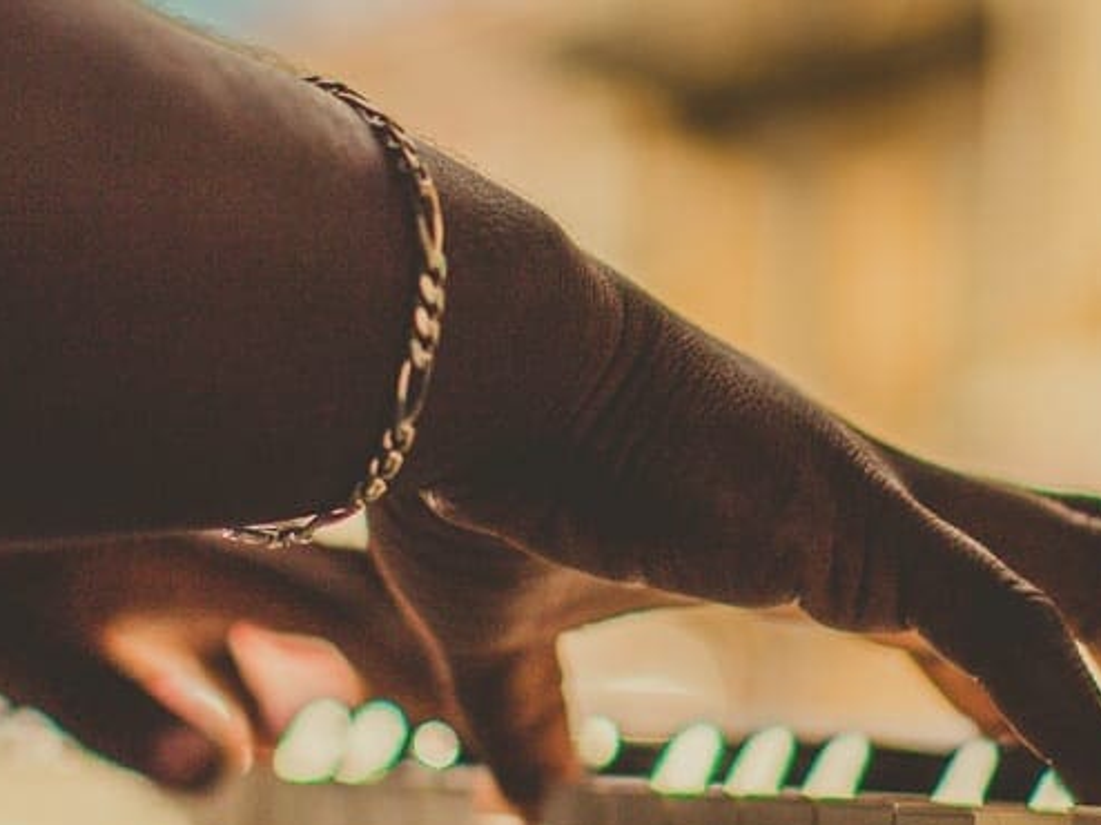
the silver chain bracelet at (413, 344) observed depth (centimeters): 45.3
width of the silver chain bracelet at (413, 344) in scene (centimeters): 0.5
